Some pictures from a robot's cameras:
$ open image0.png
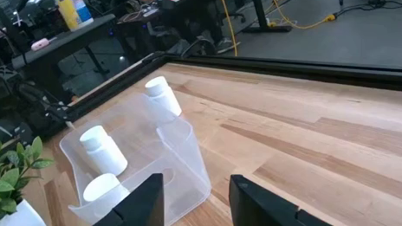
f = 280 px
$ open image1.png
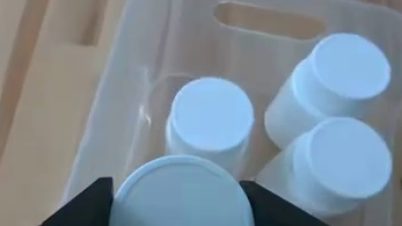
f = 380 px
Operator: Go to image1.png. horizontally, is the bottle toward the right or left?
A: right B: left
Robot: A
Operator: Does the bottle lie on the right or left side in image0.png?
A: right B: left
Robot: B
